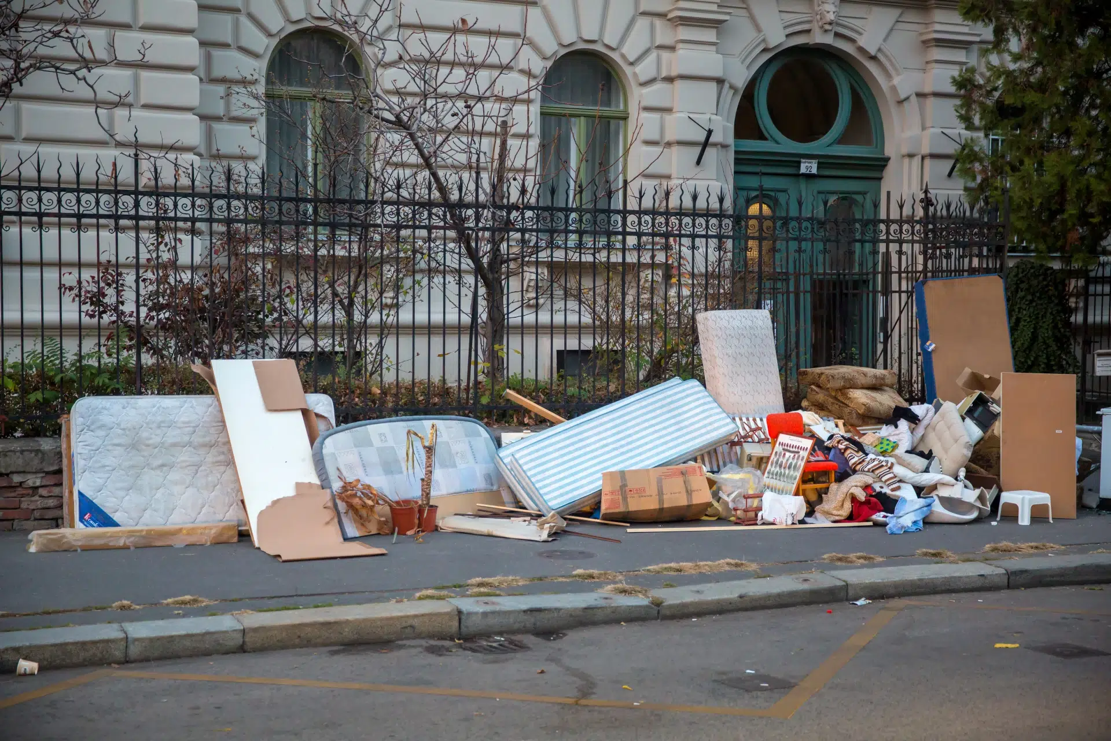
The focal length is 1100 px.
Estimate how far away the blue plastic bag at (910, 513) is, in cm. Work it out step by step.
Edge pixels: (887, 532), (934, 498)
True size ≈ 43.4 cm
Size in pixels = √((934 - 887)² + (532 - 498)²) = 58 px
Depth = focal length × true size / size in pixels = 1100 × 43.4 / 58 = 823.1 cm
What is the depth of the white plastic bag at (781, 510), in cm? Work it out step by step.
Edge pixels: (761, 508), (806, 507)
True size ≈ 34.1 cm
Size in pixels = √((806 - 761)² + (508 - 507)²) = 45 px
Depth = focal length × true size / size in pixels = 1100 × 34.1 / 45 = 833.6 cm
